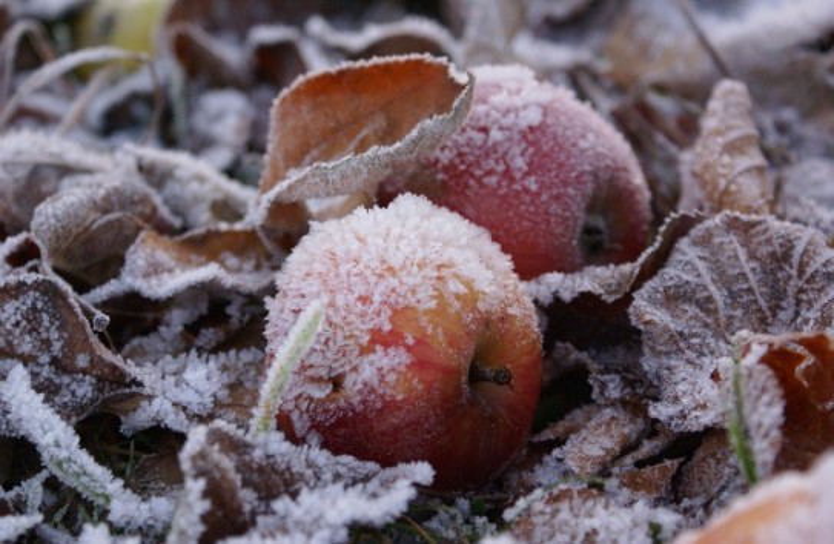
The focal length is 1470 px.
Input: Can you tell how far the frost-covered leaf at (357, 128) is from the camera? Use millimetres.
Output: 385
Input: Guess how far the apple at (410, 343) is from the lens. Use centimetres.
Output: 32.3
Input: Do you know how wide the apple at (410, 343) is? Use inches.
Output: 2.7
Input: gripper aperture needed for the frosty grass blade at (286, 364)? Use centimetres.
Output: 0.4
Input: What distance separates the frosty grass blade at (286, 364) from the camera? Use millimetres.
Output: 308
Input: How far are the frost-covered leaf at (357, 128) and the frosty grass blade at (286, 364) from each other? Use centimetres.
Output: 9.7
